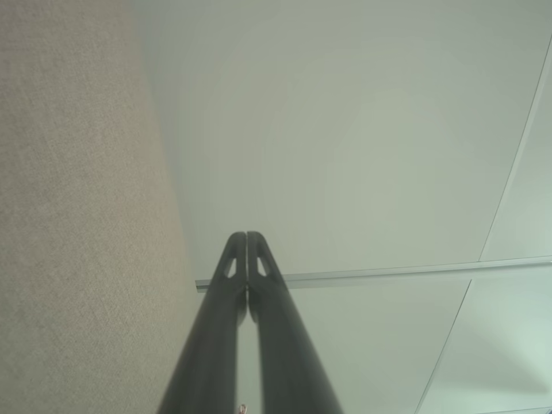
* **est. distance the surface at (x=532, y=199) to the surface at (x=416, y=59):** 0.521 m
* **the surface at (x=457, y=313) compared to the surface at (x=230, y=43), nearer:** the surface at (x=230, y=43)
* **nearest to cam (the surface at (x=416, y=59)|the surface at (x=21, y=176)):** the surface at (x=21, y=176)
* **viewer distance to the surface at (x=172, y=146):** 0.735 m
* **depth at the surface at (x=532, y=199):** 0.812 m
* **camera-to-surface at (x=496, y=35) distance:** 0.626 m
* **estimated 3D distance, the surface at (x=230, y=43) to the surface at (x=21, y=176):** 0.572 m
